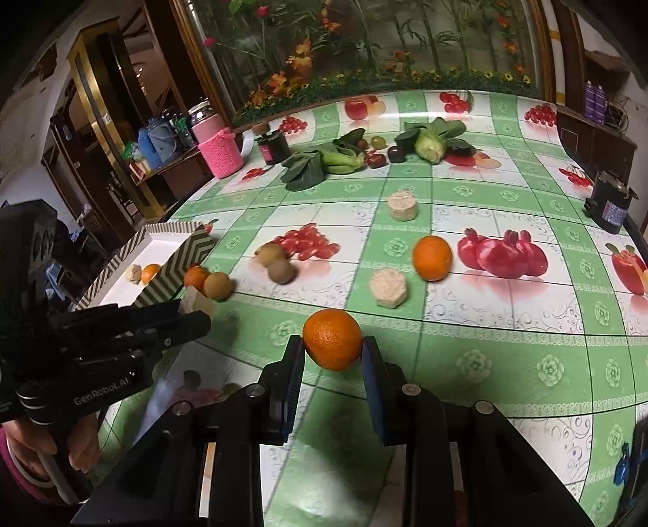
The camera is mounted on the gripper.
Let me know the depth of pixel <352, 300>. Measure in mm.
187 mm
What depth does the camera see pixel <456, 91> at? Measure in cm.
33.2 cm
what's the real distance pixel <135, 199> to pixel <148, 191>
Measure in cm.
31.9 cm
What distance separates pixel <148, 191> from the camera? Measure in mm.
1639 mm
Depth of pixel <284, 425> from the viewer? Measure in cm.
6.5 cm
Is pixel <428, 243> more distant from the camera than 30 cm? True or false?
false
